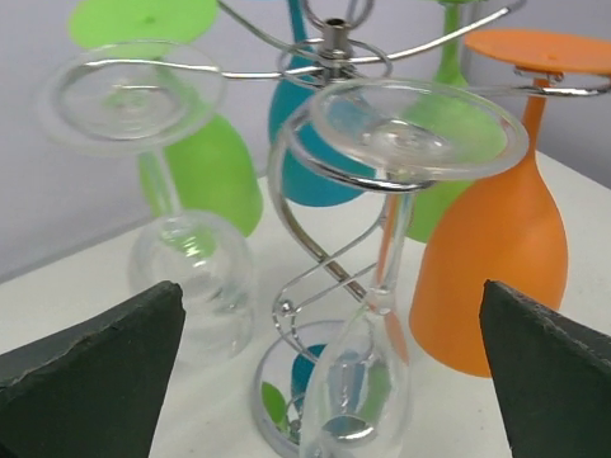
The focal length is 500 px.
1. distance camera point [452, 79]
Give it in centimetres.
31.6 centimeters
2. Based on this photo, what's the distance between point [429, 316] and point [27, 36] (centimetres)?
47.0 centimeters
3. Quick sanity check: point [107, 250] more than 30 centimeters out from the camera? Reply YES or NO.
YES
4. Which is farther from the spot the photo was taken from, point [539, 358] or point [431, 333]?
point [431, 333]
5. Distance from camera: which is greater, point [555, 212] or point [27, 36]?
point [27, 36]
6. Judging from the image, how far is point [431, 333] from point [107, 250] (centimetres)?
46.8 centimeters
